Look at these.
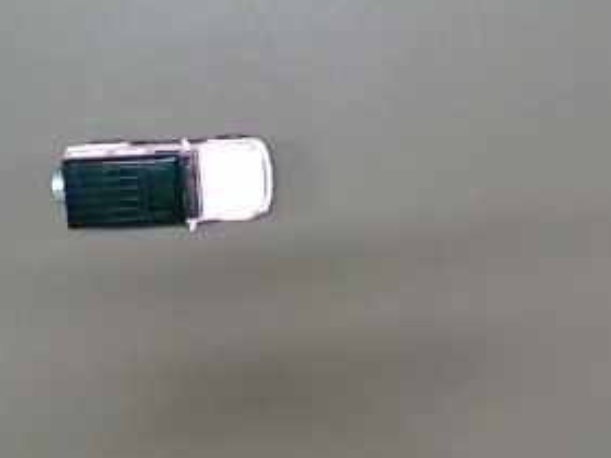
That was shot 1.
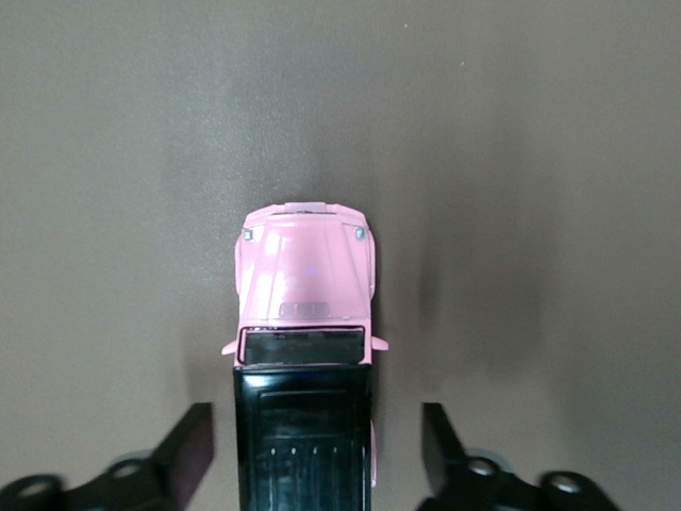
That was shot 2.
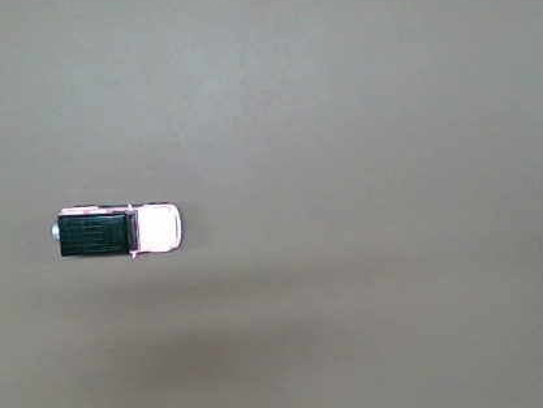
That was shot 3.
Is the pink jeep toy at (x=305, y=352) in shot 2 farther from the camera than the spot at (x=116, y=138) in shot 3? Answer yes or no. no
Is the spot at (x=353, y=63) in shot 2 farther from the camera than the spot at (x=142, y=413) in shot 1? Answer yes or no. no
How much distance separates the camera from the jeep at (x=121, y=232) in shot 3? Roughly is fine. 507mm
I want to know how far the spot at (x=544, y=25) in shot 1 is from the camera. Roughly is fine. 529mm
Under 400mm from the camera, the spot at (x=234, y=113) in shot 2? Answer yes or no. yes
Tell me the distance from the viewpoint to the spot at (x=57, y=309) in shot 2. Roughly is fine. 168mm
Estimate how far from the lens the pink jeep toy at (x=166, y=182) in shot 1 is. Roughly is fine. 507mm
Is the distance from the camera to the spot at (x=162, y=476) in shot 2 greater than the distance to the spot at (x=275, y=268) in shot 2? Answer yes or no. no
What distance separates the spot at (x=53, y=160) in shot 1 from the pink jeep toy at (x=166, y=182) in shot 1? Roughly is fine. 89mm
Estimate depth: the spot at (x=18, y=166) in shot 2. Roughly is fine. 162mm
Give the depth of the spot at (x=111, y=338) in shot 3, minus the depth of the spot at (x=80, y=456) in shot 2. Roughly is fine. 381mm
